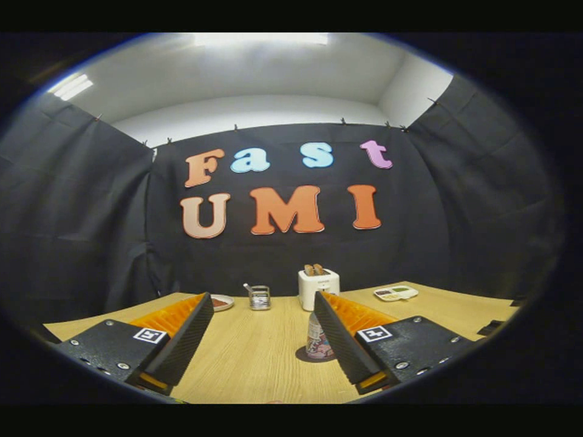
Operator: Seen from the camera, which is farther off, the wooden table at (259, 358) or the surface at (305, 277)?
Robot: The surface at (305, 277)
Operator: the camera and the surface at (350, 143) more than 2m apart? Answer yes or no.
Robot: No
